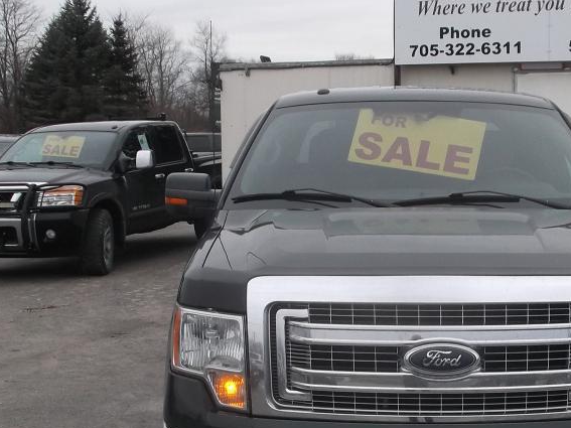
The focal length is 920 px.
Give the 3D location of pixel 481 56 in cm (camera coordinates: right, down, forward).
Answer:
(237, -189, 1098)

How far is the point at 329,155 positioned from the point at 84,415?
2594 millimetres

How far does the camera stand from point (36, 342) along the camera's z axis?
26.1ft

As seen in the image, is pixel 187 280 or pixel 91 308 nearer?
pixel 187 280

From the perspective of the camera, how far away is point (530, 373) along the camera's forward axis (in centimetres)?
278

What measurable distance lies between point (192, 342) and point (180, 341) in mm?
54

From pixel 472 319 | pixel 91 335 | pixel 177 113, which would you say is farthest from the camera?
pixel 177 113

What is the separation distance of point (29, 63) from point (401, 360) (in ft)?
187

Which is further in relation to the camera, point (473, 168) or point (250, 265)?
point (473, 168)

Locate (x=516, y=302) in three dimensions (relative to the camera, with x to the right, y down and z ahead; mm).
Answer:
(711, 272, 2763)

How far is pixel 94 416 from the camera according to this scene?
227 inches

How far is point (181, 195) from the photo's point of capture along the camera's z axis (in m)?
4.54

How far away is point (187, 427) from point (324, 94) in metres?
2.27

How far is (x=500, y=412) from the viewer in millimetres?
2793

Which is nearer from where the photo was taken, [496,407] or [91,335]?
[496,407]

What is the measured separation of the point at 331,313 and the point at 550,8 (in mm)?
8692

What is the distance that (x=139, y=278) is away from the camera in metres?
11.3

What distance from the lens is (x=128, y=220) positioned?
39.6ft

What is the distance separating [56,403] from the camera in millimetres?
6108

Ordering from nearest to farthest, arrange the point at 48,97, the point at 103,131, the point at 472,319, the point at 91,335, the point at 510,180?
the point at 472,319, the point at 510,180, the point at 91,335, the point at 103,131, the point at 48,97

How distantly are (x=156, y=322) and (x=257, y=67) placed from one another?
4.84 metres

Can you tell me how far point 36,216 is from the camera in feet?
35.3

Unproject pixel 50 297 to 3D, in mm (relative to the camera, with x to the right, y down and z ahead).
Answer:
(-2477, 904, 10128)
